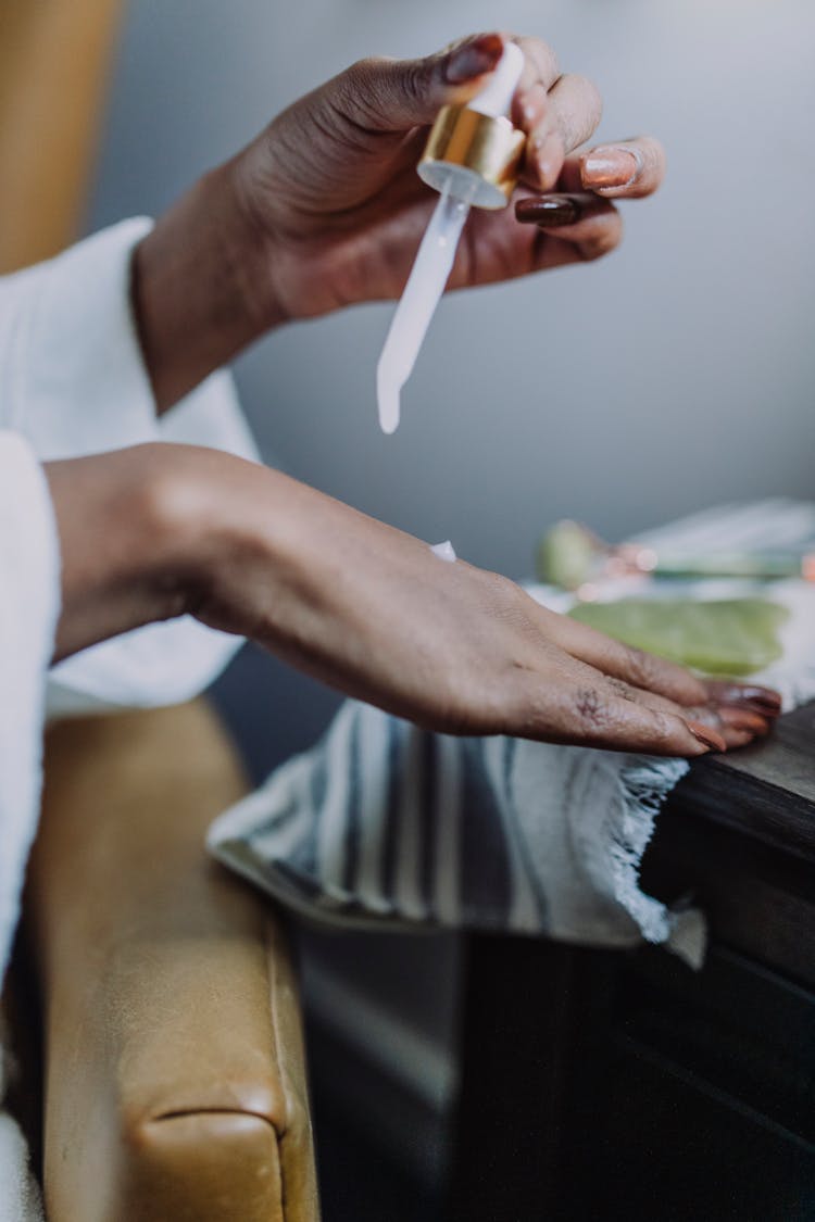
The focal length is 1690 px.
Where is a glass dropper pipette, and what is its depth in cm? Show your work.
Pixel: (450, 215)
Endpoints: (380, 424), (512, 42)
Apparent size = sqrt((512 - 380)**2 + (424 - 42)**2) = 404 px
True size ~ 10.0 cm
Depth = focal length * true size / apparent size = 1690 * 10.0 / 404 = 41.8 cm
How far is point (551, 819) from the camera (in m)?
0.50
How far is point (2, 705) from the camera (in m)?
0.40
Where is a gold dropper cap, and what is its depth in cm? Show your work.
Pixel: (473, 156)
Endpoints: (430, 129), (514, 183)
Apparent size = sqrt((514 - 430)**2 + (183 - 129)**2) = 100 px
True size ~ 2.4 cm
Depth = focal length * true size / apparent size = 1690 * 2.4 / 100 = 40.6 cm
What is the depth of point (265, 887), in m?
0.55
